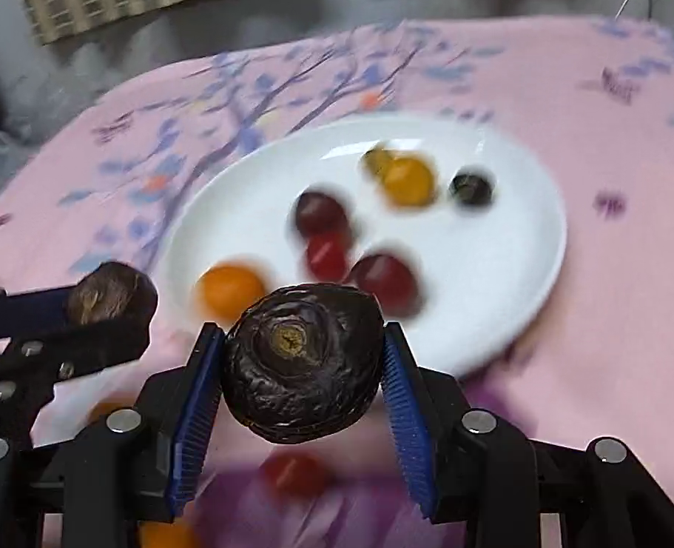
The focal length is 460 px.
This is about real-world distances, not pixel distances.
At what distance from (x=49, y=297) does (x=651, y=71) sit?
1.867 feet

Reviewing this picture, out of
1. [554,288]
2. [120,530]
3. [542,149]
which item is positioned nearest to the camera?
[120,530]

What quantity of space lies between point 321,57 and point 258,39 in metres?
0.596

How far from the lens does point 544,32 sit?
19.11 inches

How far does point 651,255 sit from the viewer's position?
23.5cm

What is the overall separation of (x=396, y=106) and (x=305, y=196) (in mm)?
190

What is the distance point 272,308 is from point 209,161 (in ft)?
1.103

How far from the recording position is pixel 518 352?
0.221 meters

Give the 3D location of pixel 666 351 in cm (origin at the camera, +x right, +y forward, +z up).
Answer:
(17.3, 19.2, -4.6)

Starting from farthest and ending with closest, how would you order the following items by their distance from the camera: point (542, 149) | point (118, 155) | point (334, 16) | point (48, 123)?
point (48, 123)
point (334, 16)
point (118, 155)
point (542, 149)

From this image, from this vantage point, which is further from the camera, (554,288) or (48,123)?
(48,123)

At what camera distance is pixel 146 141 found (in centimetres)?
48.4

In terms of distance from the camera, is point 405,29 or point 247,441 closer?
point 247,441

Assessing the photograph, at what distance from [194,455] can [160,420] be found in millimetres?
10

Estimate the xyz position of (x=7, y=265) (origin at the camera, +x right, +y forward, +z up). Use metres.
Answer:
(-0.325, 0.368, -0.001)

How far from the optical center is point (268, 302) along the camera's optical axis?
0.121m

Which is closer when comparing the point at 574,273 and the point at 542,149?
the point at 574,273

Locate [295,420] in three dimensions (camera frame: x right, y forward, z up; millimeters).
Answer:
(-10, 109, -36)

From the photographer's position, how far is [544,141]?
0.340 meters

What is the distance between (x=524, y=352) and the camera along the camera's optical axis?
0.220 m

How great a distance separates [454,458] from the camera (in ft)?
0.254

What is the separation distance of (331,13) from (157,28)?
47.6 centimetres

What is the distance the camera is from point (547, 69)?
0.421 metres
